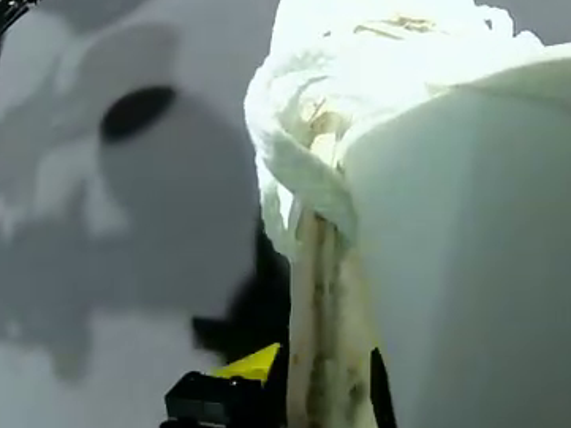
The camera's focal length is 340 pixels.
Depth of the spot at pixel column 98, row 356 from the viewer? 16.8 centimetres
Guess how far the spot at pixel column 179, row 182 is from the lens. 17.3 centimetres
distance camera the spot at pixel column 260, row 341 15.2 centimetres
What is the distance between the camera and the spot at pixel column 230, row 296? 15.8 centimetres
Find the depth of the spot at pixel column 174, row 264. 16.6 centimetres
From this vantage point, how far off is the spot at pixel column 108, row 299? 17.2 centimetres
